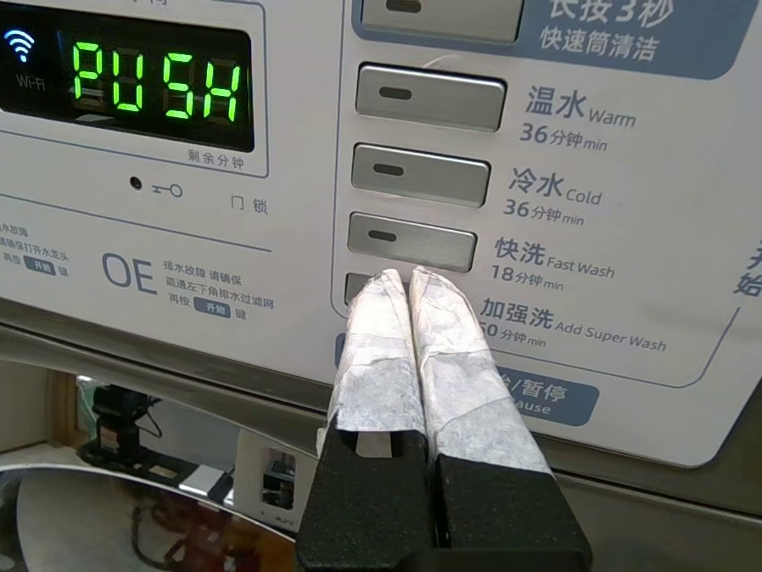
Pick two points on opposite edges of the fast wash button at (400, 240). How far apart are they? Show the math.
True size ~ 2.9 cm
Opposite edges: (348, 232), (474, 253)
Size in pixels = sqrt((474 - 348)**2 + (253 - 232)**2) = 128 px
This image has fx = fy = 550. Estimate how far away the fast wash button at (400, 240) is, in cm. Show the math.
Depth = focal length * true size / size in pixels = 550 * 2.9 / 128 = 12.5 cm
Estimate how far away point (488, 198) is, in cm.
11.4
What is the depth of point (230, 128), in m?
0.122
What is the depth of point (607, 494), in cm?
15.2
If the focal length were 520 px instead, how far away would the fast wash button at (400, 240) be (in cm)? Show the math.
Depth = focal length * true size / size in pixels = 520 * 2.9 / 128 = 11.8 cm
